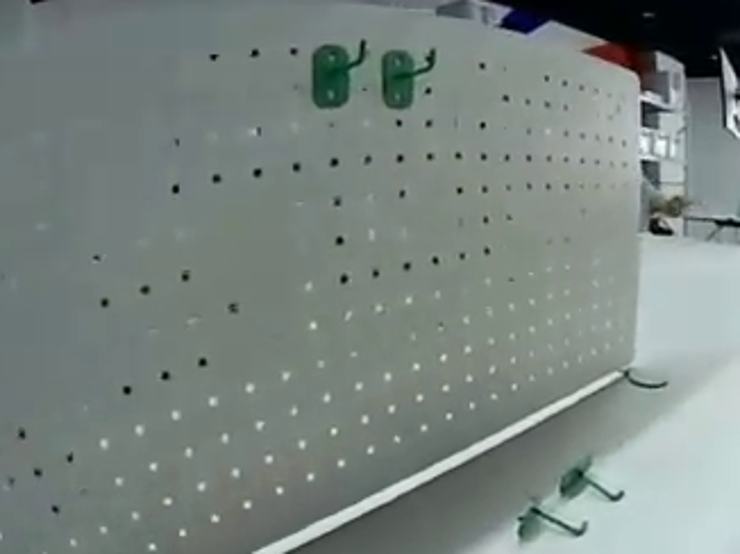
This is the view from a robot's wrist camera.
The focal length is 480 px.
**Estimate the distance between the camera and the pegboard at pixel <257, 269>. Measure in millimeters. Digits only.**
296

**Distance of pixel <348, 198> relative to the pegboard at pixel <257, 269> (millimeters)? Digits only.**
75

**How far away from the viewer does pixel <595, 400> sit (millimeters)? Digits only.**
464

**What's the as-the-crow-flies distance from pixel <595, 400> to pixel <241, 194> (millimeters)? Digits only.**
410

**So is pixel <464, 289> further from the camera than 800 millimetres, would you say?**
No.

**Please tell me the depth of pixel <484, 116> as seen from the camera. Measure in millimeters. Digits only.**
366

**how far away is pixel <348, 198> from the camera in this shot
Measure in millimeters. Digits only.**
321

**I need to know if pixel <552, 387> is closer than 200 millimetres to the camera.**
No.

